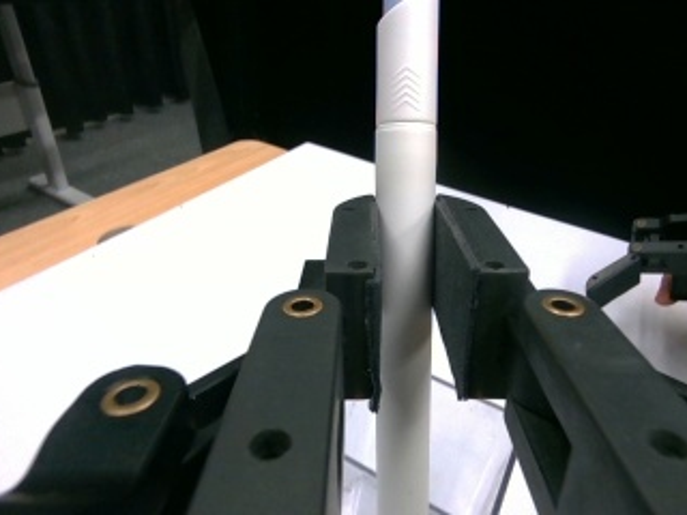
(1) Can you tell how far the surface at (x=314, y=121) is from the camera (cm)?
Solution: around 109.3 centimetres
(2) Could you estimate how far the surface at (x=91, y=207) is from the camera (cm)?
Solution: around 46.3 centimetres
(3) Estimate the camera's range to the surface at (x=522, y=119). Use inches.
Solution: around 27.4 inches
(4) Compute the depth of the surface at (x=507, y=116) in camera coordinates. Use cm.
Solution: around 71.0 centimetres
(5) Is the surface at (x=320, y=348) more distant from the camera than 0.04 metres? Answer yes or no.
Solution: yes
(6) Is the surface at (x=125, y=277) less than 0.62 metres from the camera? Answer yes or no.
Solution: yes
